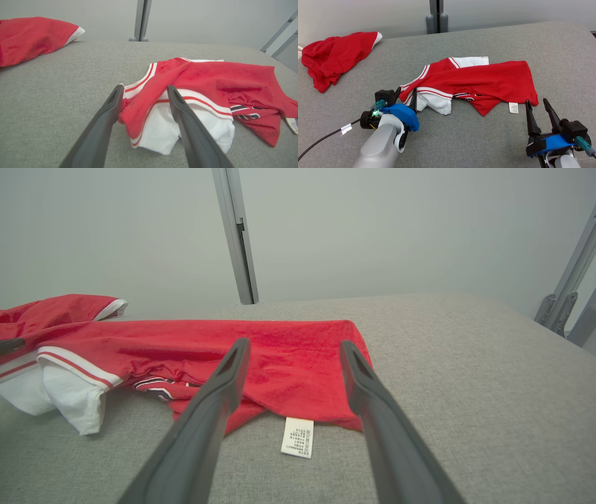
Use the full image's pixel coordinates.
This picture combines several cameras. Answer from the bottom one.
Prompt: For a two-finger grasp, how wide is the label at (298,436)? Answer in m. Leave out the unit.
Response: 0.025

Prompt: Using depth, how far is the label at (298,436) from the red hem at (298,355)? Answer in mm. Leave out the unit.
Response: 90

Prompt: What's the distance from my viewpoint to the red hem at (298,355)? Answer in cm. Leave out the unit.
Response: 25.8

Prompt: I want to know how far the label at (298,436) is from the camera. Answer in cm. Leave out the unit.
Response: 19.5

